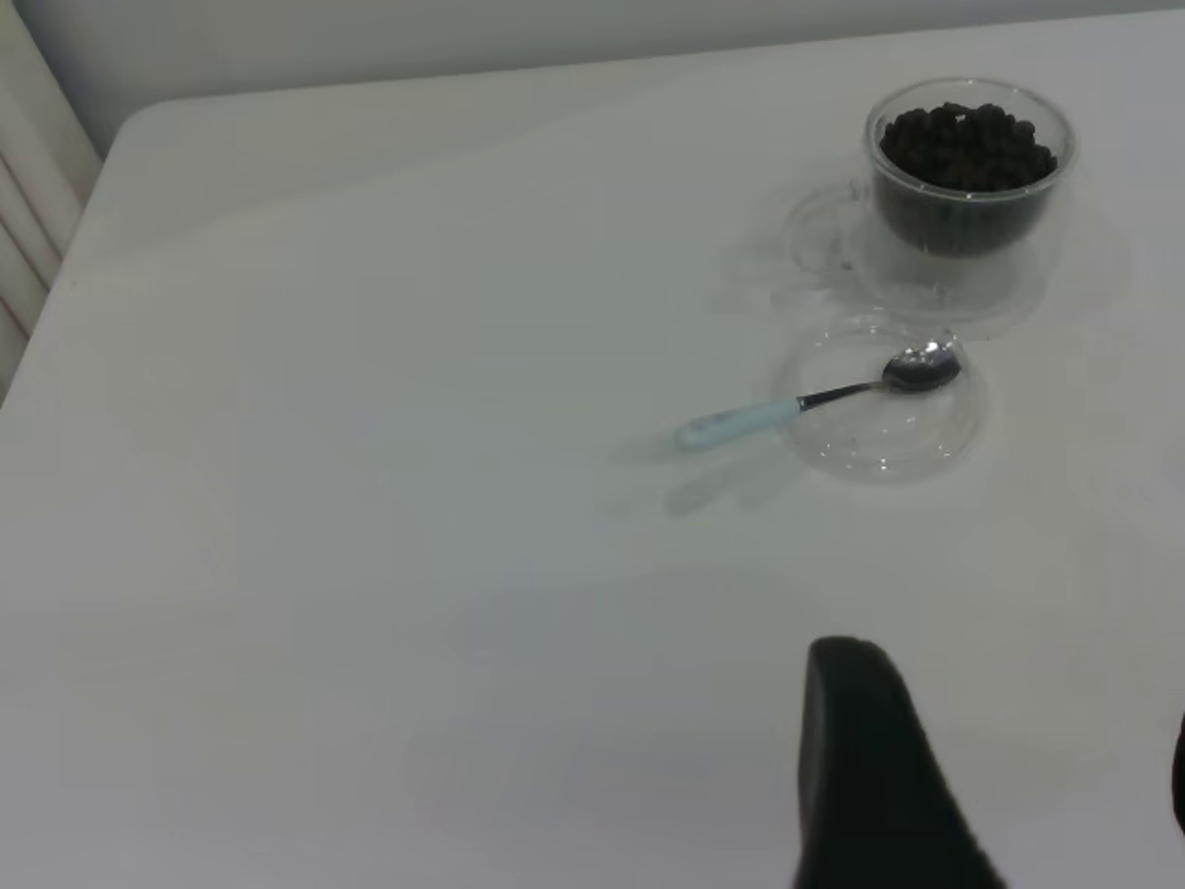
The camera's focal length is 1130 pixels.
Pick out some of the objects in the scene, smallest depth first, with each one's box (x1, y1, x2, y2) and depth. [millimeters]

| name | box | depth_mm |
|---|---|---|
| clear glass cup | [865, 78, 1078, 257] | 476 |
| clear glass saucer | [776, 315, 985, 482] | 484 |
| spoon with blue handle | [674, 341, 961, 452] | 498 |
| white curtain | [0, 0, 100, 398] | 619 |

